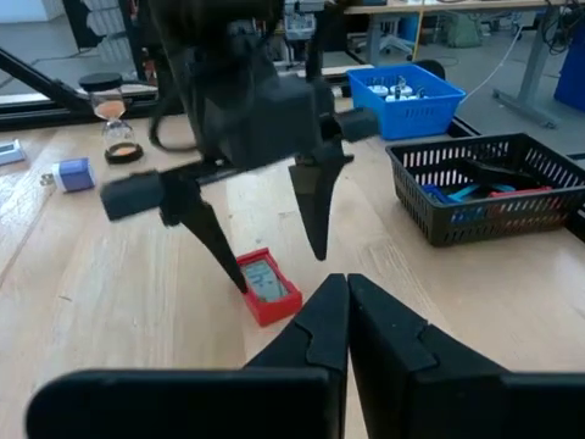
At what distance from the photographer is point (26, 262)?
34.8 cm

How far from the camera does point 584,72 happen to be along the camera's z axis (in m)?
2.573

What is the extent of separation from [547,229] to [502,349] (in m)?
0.151

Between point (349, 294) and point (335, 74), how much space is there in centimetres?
67.0

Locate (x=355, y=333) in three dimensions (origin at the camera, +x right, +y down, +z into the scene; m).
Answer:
(0.014, 0.025, 0.086)

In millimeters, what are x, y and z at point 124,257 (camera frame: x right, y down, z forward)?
(-146, 33, 348)

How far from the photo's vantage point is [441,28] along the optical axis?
150.26 inches

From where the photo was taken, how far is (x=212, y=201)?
1.366 feet

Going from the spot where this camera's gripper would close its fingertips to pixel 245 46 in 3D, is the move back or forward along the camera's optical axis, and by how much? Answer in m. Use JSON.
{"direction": "forward", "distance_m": 0.106}

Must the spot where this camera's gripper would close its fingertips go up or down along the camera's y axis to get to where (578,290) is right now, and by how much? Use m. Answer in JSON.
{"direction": "down", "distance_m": 0.035}

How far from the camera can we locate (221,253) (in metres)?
0.261

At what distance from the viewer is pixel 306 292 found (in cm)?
30.5

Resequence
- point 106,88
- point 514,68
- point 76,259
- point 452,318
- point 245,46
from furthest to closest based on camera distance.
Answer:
1. point 514,68
2. point 106,88
3. point 76,259
4. point 452,318
5. point 245,46

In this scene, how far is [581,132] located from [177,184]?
293.8 centimetres

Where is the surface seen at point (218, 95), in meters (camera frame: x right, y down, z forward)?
(-0.040, -0.067, 0.214)

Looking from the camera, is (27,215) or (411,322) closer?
(411,322)

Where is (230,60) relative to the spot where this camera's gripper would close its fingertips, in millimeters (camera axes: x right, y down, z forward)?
(-48, -106, 110)

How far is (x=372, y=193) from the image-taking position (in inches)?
16.35

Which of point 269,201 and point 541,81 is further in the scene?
point 541,81

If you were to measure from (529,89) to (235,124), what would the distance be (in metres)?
3.070

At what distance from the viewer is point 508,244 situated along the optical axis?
1.101 feet

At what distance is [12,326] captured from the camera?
11.42 inches

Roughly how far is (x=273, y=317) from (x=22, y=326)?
0.597 feet

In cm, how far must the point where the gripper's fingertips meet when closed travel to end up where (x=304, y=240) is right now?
24.7

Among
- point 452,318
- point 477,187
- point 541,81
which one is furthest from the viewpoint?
point 541,81

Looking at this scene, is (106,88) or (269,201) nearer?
(269,201)

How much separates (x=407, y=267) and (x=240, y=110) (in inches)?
7.81
